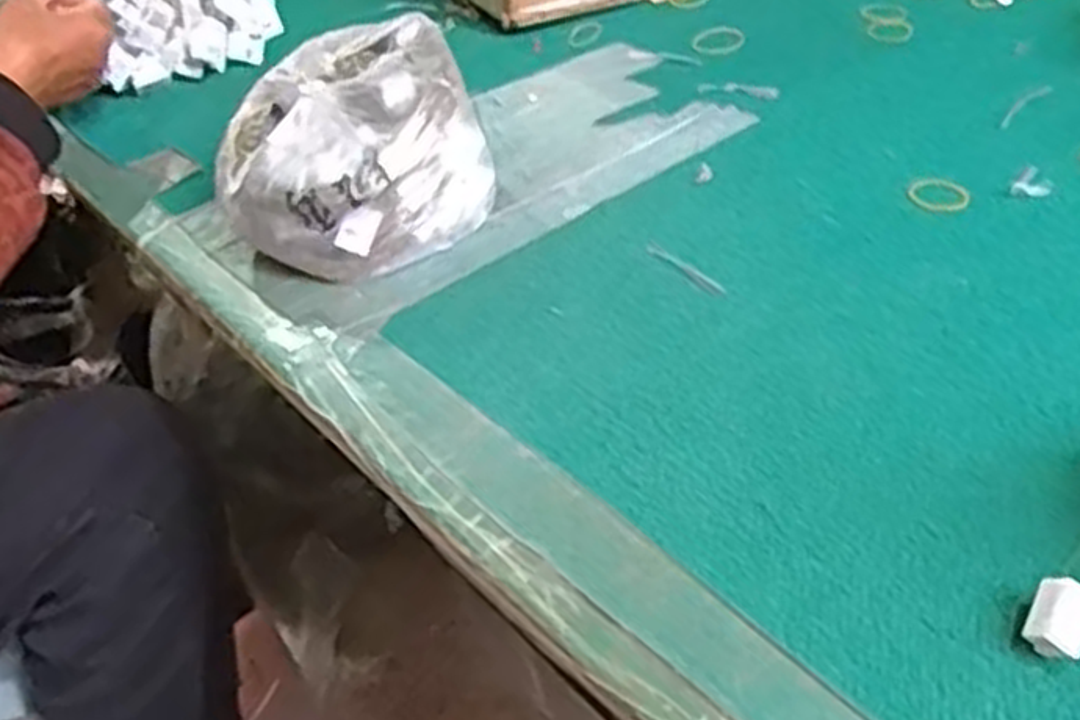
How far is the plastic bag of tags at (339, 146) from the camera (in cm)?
66.6
